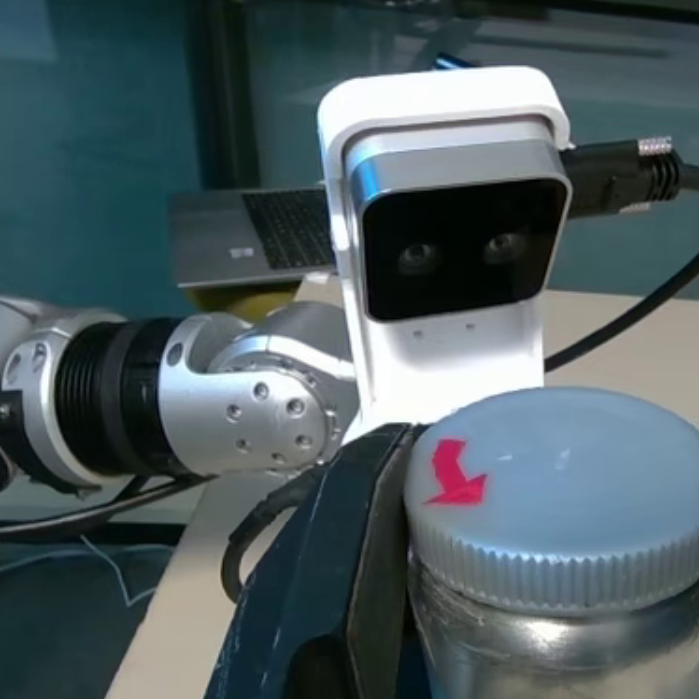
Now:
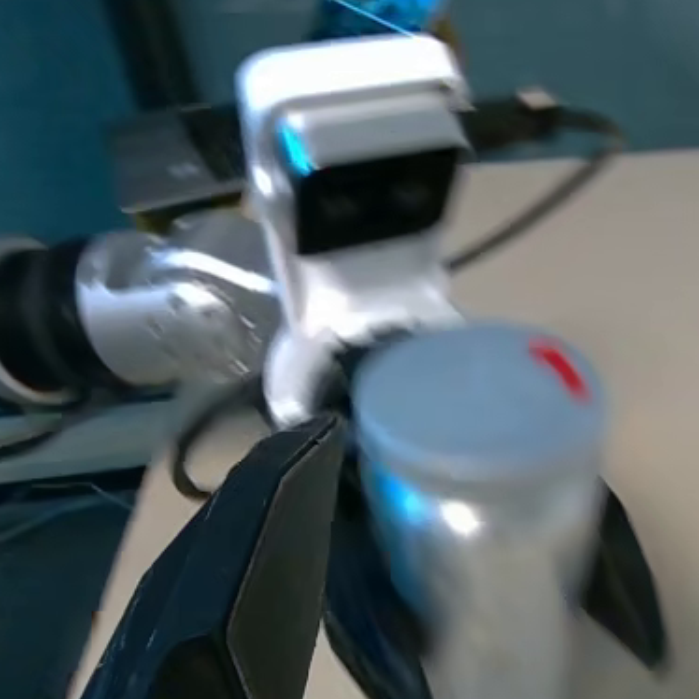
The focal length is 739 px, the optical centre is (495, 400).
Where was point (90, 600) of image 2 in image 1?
[53, 659]
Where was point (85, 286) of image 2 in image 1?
[168, 366]
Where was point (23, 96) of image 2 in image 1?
[96, 154]
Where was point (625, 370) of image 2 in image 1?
hidden
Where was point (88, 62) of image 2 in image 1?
[164, 132]
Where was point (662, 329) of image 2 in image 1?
out of view
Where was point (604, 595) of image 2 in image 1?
out of view
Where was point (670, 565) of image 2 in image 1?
out of view
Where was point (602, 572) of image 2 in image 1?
out of view
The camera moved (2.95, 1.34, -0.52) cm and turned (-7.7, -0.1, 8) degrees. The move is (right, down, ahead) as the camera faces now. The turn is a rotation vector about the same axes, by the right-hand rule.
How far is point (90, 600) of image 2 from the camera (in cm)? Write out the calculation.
In image 1: (53, 659)
Lens distortion: small
Corrected for the turn = (53, 659) rotated by (7.7, 0.1, -8) degrees = (105, 607)
Shift in x = 105 - 90 = 15 px
Pixels from centre = 105 - 495 = -390 px
Depth = (focal length * move right - pixels from centre * move ahead) / shift = (739 * 2.95 - (-390) * (-0.52)) / 15 = (2180.05 - 202.8) / 15 = 1977.25 / 15 = 131.8 cm
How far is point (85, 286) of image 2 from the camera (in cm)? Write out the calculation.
In image 1: (168, 366)
Lens distortion: small
Corrected for the turn = (168, 366) rotated by (7.7, 0.1, -8) degrees = (157, 312)
Shift in x = 157 - 85 = 72 px
Pixels from centre = 157 - 495 = -338 px
Depth = (focal length * move right - pixels from centre * move ahead) / shift = (739 * 2.95 - (-338) * (-0.52)) / 72 = (2180.05 - 175.76) / 72 = 2004.29 / 72 = 27.8 cm
